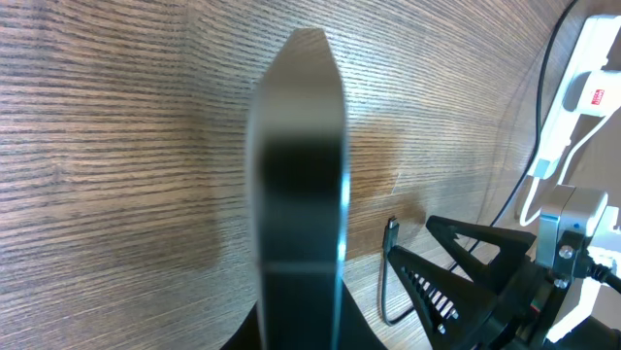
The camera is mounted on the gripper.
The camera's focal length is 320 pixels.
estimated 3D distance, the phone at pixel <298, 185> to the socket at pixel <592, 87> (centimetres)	45.6
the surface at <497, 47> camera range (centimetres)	24.4
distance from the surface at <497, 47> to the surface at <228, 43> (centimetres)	22.6
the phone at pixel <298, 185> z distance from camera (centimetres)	4.8
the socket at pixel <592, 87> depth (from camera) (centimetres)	35.5
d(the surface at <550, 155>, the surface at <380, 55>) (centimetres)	38.0
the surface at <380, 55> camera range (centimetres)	16.6
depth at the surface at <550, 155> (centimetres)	41.7
